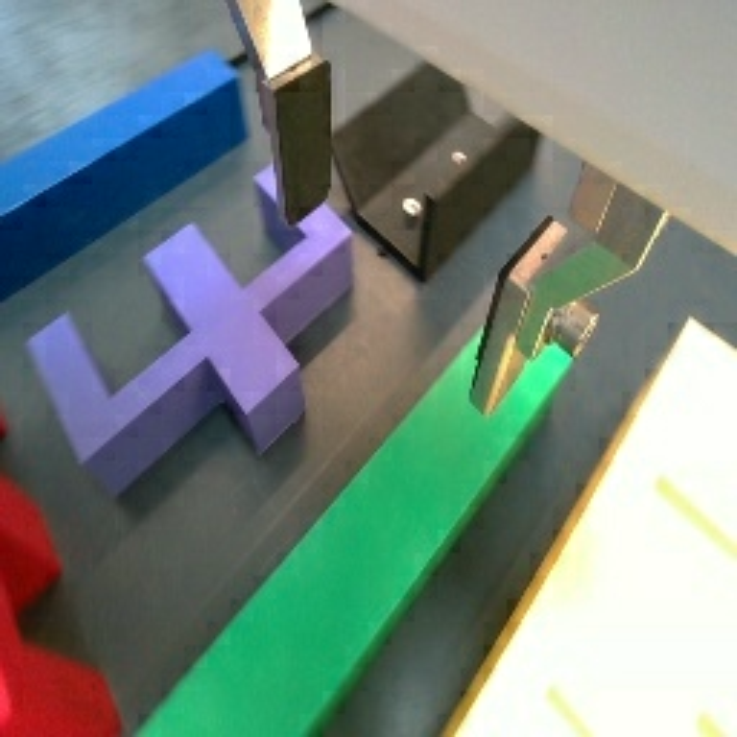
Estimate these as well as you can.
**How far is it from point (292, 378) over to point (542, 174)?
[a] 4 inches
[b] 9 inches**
b

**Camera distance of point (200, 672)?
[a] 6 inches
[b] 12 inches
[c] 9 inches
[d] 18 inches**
a

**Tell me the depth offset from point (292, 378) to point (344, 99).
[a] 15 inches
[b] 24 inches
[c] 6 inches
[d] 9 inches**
c

